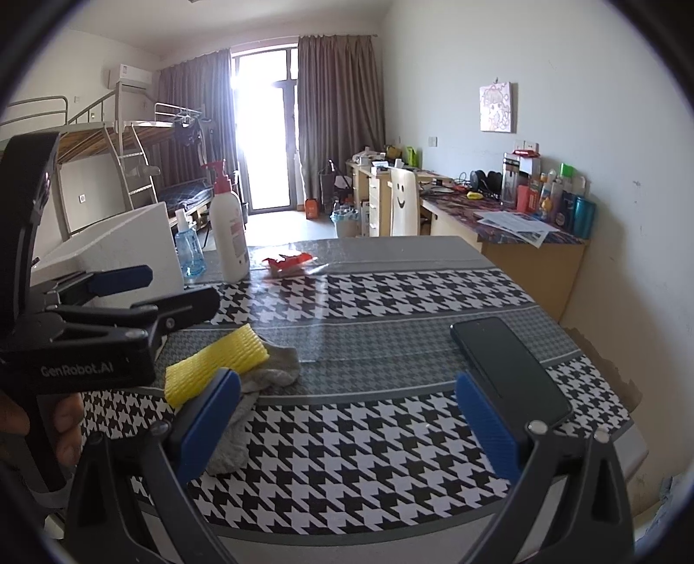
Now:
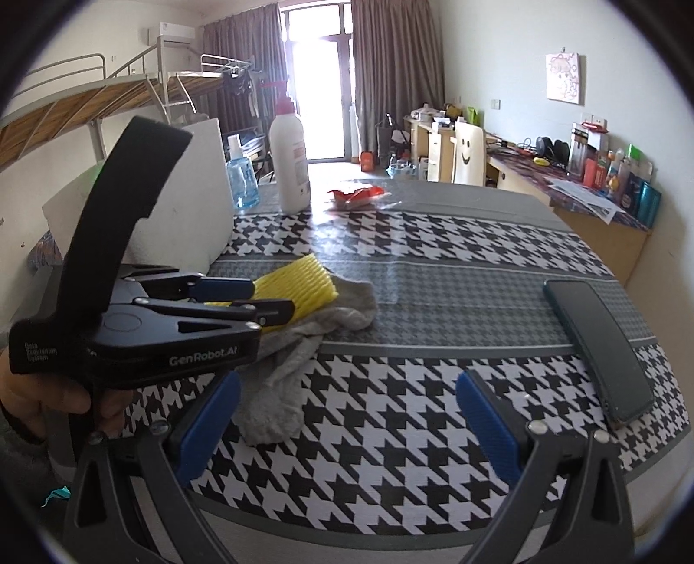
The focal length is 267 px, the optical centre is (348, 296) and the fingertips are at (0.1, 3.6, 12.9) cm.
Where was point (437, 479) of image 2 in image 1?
[351, 492]
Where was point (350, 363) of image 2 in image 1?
[280, 411]
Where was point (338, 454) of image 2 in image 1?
[275, 477]
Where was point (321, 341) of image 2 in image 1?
[258, 396]
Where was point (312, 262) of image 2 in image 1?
[248, 331]
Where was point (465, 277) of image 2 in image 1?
[378, 332]
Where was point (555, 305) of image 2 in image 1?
[461, 344]
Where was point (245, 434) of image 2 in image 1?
[207, 468]
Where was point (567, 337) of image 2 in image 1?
[470, 371]
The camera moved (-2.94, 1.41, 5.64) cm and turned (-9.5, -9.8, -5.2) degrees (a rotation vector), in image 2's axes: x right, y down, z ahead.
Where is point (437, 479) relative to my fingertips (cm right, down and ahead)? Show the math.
Same point in image 1: (351, 492)
Lens distortion: too large to triangulate
Depth ≈ 11.1 cm
Right of the camera ≈ 4.7 cm
Down from the camera ≈ 9.7 cm
From the fingertips = (right, down, depth) − fingertips = (4.7, 9.7, 11.1) − (0.1, 3.6, 12.9) = (4.6, 6.1, -1.8) cm
Is that point where the fingertips would close? no
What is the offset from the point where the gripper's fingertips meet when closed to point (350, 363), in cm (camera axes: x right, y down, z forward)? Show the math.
Same point in image 1: (280, 411)
Lens distortion: too large to triangulate
Depth ≈ 17.4 cm
Right of the camera = (x − centre x) × depth / focal length = (350 − 348) × 17.4 / 267 = 0.1 cm
Down from the camera = (y − centre y) × depth / focal length = (363 − 296) × 17.4 / 267 = 4.4 cm
From the fingertips = (right, down, depth) − fingertips = (0.1, 4.4, 17.4) − (0.1, 3.6, 12.9) = (0.0, 0.8, 4.5) cm
Is that point where the fingertips would close? no
